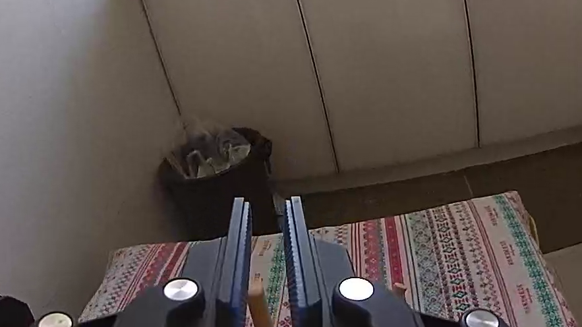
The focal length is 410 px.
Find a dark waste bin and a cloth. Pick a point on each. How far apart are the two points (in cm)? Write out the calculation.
Dark waste bin: at (202, 200), depth ≈ 88.3 cm
Cloth: at (458, 257), depth ≈ 42.2 cm
Difference across the image ≈ 37.1 cm
Depth difference = 88.3 − 42.2 = 46.1 cm
Straight-line distance = √(difference across the image² + depth difference²) = √(37.1² + 46.1²) = 59.2 cm
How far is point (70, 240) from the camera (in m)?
0.634
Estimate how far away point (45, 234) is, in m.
0.583
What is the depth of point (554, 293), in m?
0.318
